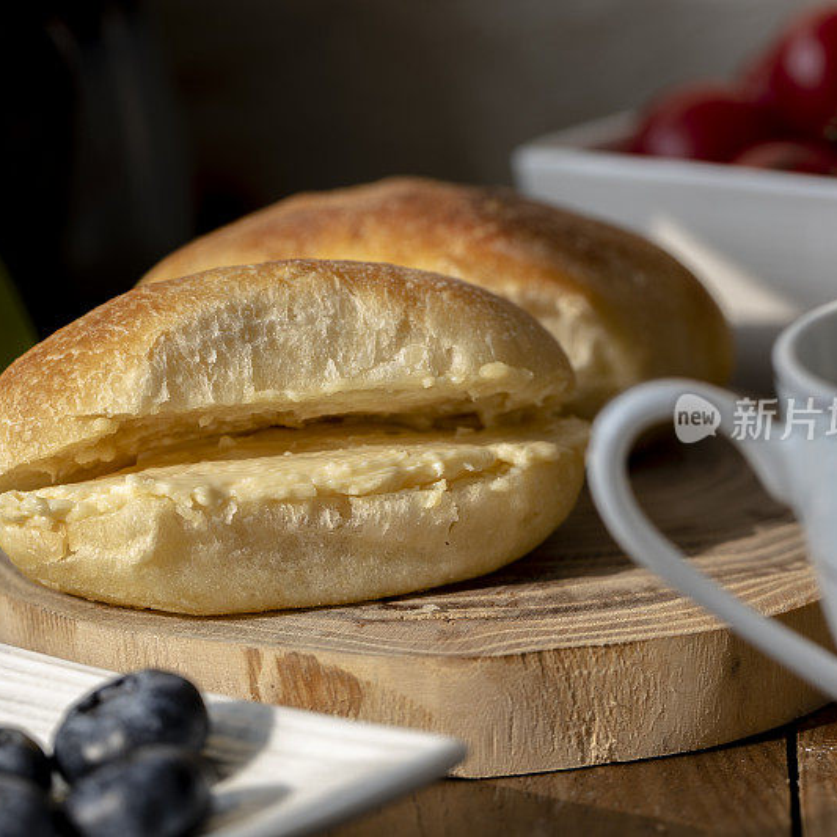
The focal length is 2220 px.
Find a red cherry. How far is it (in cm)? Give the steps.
Pixel: (702, 124)
Edge pixels: (635, 134), (768, 120)
Size in pixels = √((768 - 635)² + (134 - 120)²) = 134 px
True size ≈ 3.2 cm
Depth = focal length · true size / size in pixels = 2220 · 3.2 / 134 = 53.0 cm
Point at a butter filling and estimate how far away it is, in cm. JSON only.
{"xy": [303, 470], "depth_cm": 38.5}
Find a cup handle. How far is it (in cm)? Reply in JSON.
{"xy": [668, 555], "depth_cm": 31.6}
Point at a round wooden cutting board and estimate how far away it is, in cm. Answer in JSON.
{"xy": [490, 636], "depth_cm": 36.6}
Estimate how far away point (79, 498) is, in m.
0.381
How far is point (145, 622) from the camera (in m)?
0.378
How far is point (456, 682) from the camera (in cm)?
35.7
